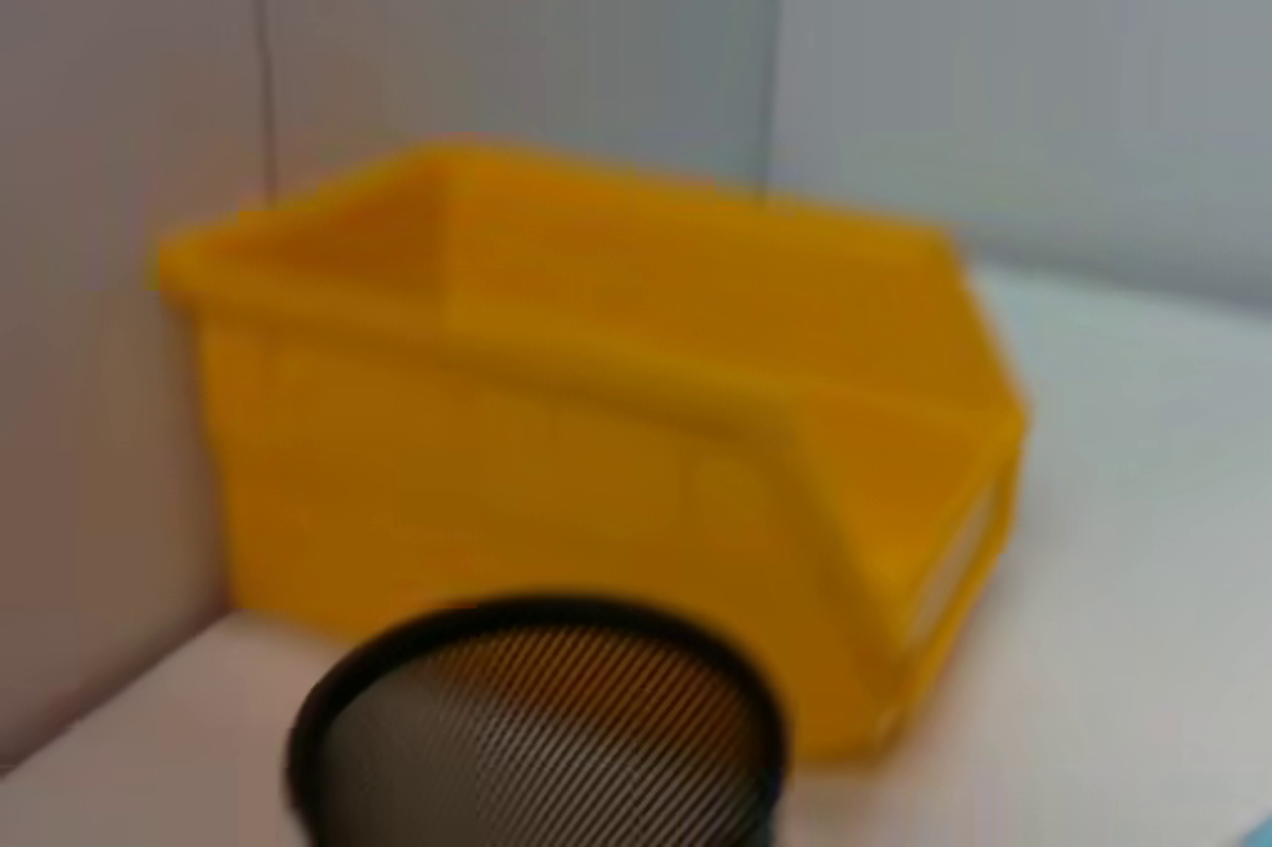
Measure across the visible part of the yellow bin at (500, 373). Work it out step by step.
Physical span ≈ 24.3 cm
Opposite edges: (201, 363), (1010, 522)
Apparent span = sqrt((1010 - 201)^2 + (522 - 363)^2) = 824 px
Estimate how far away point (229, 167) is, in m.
0.44
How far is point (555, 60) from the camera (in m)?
0.60
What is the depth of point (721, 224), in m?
0.49
